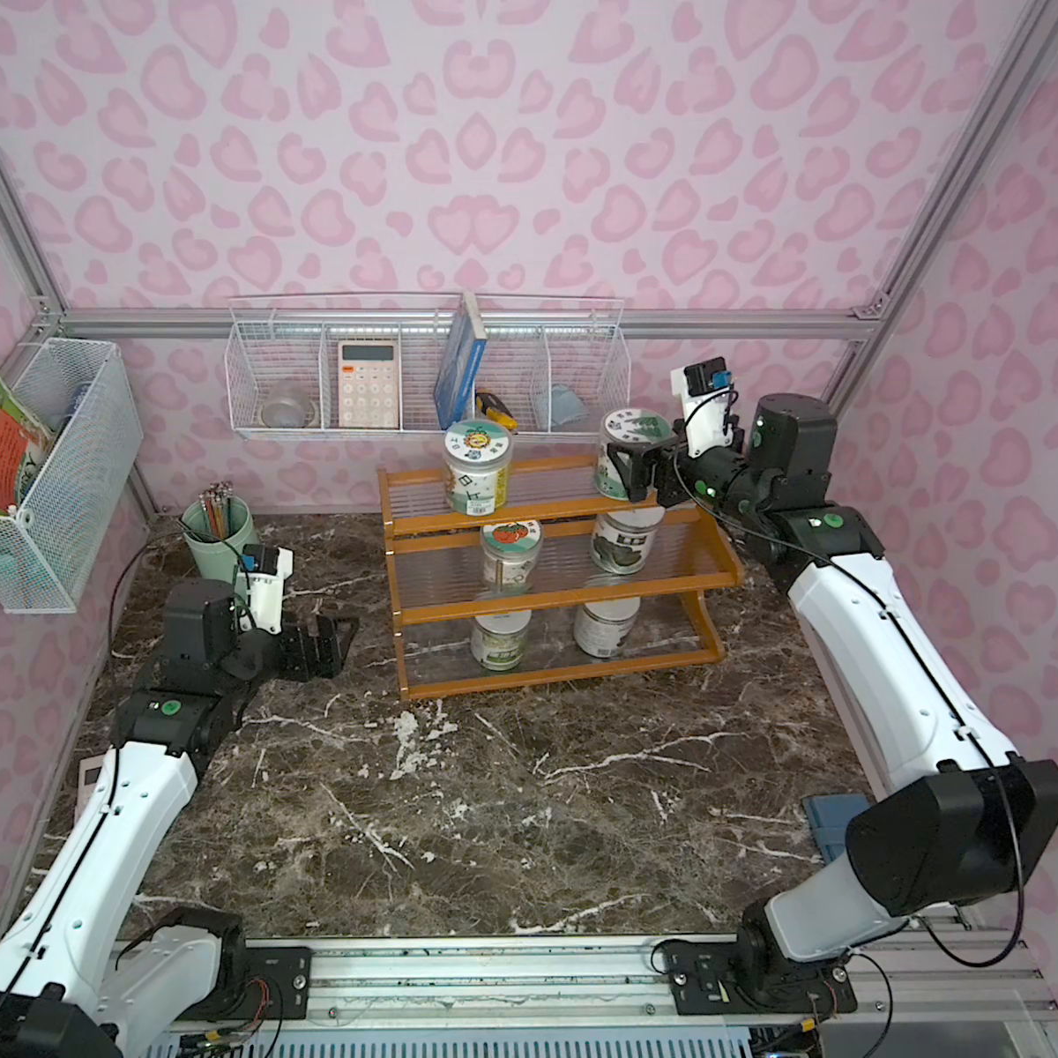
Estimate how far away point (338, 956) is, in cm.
78.1
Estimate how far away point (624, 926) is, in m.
0.789
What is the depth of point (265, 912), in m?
0.802
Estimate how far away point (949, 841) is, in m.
0.424
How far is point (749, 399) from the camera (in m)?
1.105
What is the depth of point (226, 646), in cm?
60.8
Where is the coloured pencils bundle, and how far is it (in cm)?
(216, 497), 100.8 cm
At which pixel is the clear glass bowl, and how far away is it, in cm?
(285, 412), 97.2 cm
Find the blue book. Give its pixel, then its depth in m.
(465, 353), 0.873 m
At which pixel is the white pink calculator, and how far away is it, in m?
(370, 394), 0.961 m
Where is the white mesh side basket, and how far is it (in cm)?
(37, 555), 73.8 cm
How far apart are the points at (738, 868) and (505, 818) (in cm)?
29.4
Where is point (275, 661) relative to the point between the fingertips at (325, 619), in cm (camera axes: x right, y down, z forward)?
-3.4, 3.4, -10.9
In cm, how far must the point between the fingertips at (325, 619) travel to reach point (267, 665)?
13.2
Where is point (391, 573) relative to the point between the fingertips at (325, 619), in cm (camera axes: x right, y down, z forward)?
7.1, -5.3, 11.9
